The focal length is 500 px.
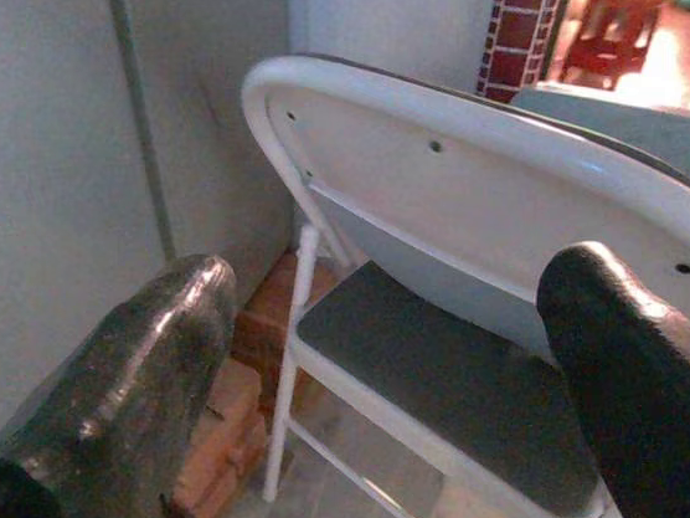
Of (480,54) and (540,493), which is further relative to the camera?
(480,54)

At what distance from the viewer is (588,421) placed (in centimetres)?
8.4

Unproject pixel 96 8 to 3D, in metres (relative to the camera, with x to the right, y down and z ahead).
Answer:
(-0.216, -0.217, 0.432)

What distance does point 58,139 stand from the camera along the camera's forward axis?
442 mm

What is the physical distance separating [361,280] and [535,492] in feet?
1.06

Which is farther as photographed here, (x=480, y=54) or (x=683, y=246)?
(x=480, y=54)

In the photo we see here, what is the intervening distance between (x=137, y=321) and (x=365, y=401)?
504mm

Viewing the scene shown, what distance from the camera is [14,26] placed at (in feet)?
1.23

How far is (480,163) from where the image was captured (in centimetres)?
30.0

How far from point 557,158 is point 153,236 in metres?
0.48

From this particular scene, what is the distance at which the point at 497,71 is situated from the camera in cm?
69.2

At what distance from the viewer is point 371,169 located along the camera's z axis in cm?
39.3

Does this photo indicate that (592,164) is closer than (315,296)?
Yes

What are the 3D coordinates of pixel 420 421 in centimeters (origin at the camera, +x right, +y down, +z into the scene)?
(7.7, 16.8, 51.8)

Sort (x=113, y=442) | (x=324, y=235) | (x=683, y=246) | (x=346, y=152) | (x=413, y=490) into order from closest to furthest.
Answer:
(x=113, y=442)
(x=683, y=246)
(x=346, y=152)
(x=324, y=235)
(x=413, y=490)

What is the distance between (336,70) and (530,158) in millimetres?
140

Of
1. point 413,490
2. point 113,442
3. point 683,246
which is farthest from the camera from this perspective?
point 413,490

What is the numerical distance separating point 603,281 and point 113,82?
504mm

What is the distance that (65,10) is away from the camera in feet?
1.34

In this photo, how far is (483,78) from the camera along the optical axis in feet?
2.35

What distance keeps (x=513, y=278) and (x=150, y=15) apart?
418 mm

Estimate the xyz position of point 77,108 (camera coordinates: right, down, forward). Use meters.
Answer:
(-0.241, -0.135, 0.450)

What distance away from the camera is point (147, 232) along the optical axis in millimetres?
582
